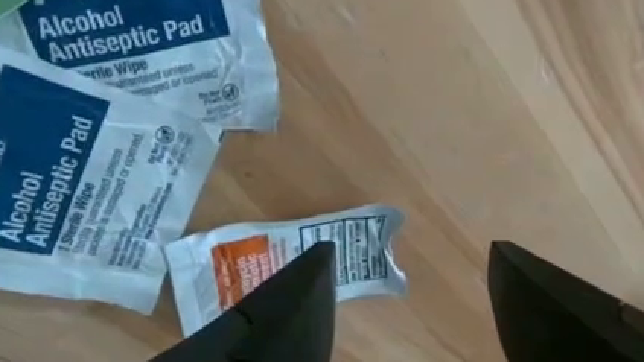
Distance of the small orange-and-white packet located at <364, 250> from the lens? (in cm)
roughly 13.2 cm
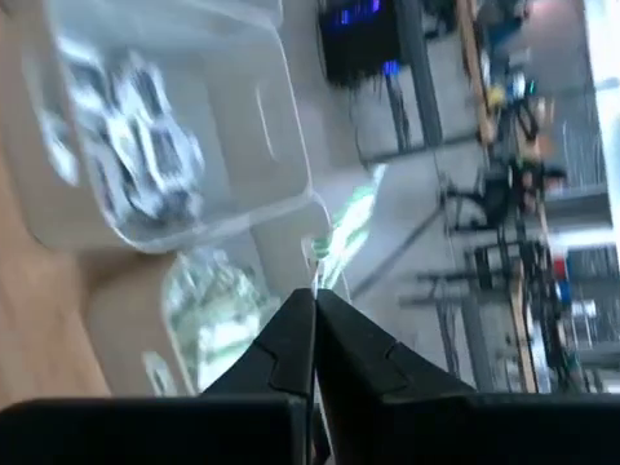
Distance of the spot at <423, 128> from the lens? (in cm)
roughly 293.5 cm
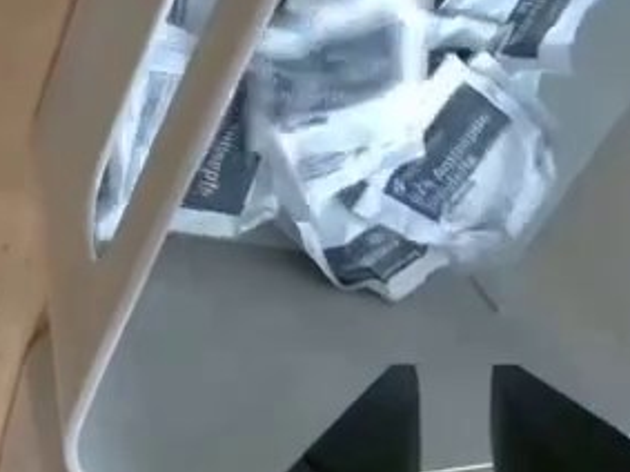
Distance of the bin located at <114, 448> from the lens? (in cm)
roughly 13.4 cm
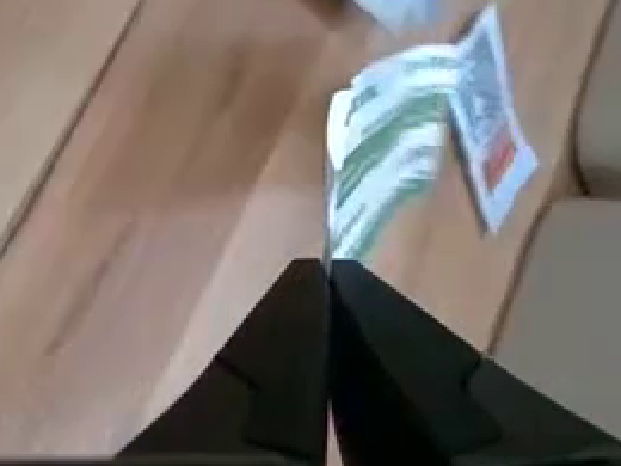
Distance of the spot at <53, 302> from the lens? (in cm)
roughly 11.3 cm
